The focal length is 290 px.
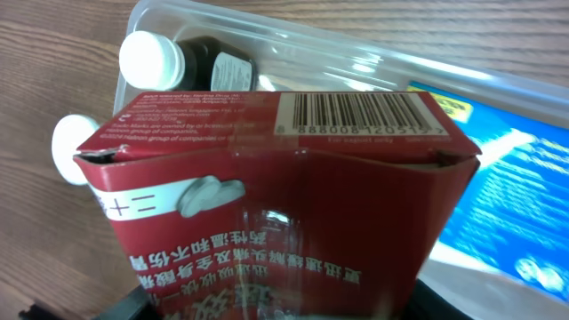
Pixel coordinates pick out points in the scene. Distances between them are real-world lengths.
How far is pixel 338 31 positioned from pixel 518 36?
124 mm

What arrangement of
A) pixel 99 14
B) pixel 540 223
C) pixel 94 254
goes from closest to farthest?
pixel 540 223 < pixel 99 14 < pixel 94 254

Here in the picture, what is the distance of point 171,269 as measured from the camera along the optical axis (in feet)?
0.204

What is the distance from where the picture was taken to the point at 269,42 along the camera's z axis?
24.8cm

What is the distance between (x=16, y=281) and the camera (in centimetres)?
40.3

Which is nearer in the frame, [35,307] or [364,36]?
[364,36]

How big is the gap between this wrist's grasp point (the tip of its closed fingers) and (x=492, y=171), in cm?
12.8

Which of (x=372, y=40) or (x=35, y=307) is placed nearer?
(x=372, y=40)

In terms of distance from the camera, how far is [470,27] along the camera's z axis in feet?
0.668

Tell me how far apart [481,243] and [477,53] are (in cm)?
13.4

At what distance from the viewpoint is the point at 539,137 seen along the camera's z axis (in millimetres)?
144

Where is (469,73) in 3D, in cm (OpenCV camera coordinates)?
(13.6, -6.2, 20.7)

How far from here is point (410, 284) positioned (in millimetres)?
61

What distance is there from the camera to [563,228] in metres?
0.143

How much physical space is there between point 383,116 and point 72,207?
0.406 meters

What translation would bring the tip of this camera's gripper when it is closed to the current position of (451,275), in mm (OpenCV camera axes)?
(136, 59, 135)

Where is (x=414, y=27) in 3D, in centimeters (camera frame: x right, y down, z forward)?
(9.9, -9.8, 21.4)

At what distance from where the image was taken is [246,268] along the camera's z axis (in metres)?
0.067

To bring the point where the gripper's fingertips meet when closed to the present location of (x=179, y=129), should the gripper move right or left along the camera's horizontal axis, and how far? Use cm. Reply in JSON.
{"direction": "left", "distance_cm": 2.0}

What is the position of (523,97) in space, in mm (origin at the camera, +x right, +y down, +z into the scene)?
(169, -43, 199)

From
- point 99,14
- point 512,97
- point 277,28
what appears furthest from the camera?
point 99,14

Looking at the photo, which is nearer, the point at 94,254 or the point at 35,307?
the point at 94,254

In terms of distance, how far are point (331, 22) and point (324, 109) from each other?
7.65 inches

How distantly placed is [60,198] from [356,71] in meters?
0.375

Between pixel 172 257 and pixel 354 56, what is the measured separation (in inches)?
8.39

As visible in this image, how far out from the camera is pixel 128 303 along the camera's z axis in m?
0.060

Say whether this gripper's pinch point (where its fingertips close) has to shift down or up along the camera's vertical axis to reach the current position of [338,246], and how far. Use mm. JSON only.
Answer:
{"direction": "up", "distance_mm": 17}
